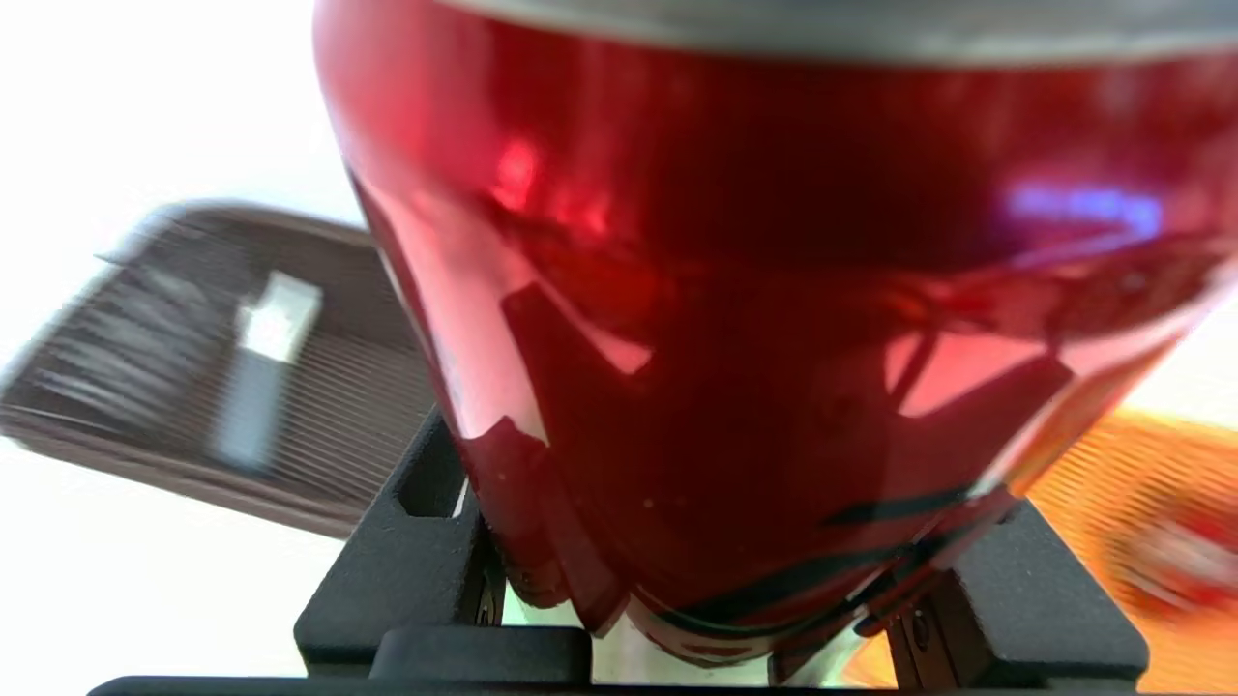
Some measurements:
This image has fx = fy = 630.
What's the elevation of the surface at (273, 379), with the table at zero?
22 mm
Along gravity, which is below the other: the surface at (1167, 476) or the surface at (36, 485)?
the surface at (36, 485)
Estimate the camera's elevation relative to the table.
390 mm
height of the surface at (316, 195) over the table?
74 mm
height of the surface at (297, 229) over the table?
42 mm
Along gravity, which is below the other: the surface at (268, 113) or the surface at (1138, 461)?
the surface at (1138, 461)
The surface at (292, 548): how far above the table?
0 mm
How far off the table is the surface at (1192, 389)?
109 mm
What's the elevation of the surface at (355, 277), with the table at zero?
29 mm
